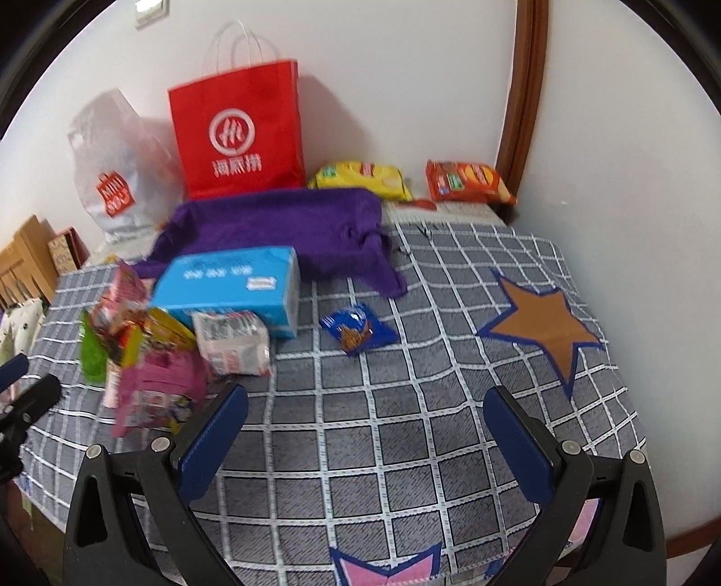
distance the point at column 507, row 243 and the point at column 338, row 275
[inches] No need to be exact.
11
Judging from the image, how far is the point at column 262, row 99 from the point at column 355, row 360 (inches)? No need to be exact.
17
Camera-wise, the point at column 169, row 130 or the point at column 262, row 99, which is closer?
point at column 262, row 99
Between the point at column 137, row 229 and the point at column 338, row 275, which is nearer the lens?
point at column 338, row 275
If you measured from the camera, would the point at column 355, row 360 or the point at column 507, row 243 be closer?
point at column 355, row 360
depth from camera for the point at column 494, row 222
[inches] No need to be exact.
19
